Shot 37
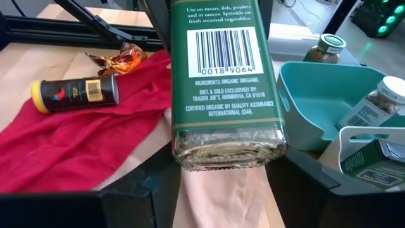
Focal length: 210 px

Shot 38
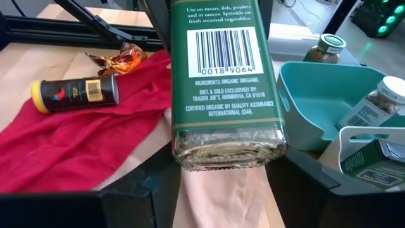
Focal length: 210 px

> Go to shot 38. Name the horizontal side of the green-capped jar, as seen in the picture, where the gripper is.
left
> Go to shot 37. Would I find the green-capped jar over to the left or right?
right
